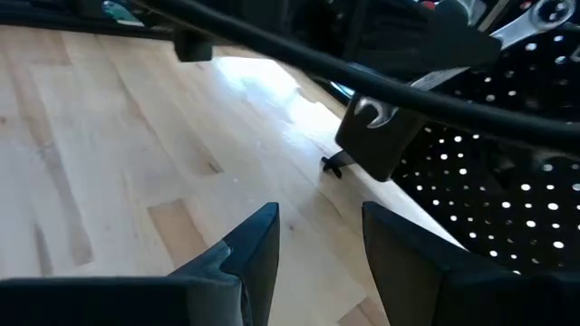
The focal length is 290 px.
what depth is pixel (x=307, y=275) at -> Around 24.9 cm.
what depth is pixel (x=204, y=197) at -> Around 27.7 cm.
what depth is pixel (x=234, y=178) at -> Around 31.1 cm.
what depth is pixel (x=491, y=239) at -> Around 31.2 cm.
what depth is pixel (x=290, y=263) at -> Around 25.4 cm.
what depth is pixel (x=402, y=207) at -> Around 37.8 cm.
